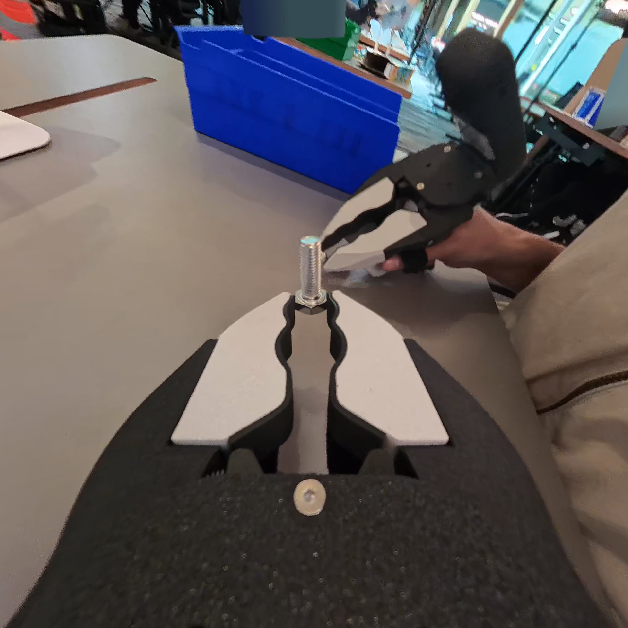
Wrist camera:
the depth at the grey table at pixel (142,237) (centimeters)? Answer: Estimated at 23.0 cm.
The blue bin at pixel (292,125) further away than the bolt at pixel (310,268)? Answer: yes
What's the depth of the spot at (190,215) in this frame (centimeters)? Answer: 26.5 cm, roughly.
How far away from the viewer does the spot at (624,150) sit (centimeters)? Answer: It's 134.1 cm away.
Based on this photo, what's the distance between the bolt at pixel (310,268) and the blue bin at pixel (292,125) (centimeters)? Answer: My estimate is 31.3 cm.
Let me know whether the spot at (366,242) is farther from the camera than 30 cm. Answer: no
